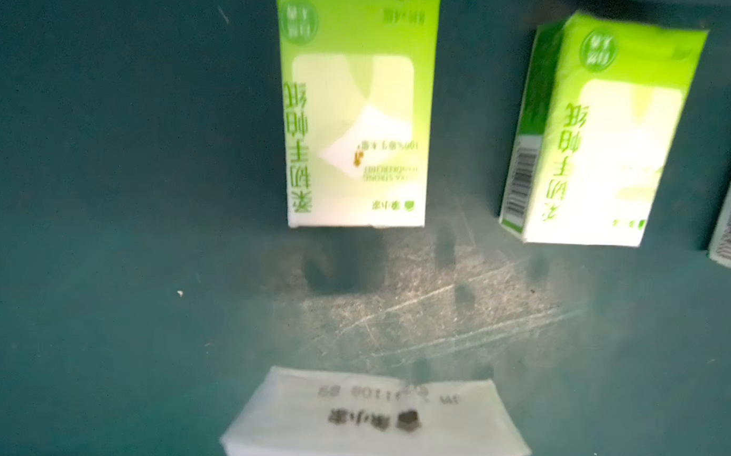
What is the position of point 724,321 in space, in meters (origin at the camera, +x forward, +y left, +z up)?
(0.185, -0.199, -0.049)

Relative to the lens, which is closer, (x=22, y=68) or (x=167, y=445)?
(x=22, y=68)

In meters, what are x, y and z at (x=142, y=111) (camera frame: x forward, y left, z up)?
(0.149, 0.088, 0.042)

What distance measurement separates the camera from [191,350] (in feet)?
0.59

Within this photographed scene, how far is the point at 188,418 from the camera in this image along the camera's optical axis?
191mm

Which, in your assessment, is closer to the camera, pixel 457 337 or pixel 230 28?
pixel 230 28

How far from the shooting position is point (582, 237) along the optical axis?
0.469 feet

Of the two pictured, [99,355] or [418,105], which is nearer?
[418,105]

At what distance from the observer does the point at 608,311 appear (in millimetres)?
181

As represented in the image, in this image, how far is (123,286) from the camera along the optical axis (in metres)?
0.17

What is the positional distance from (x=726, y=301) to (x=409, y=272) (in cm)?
17.5

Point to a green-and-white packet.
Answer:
(371, 454)

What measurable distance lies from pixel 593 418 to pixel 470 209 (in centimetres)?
15.3

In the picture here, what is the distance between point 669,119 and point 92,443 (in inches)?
12.26

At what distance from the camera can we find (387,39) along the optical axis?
12.0 centimetres

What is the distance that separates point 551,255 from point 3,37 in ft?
0.78

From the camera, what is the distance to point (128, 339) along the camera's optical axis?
17.7 cm

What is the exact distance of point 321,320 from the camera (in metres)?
0.18
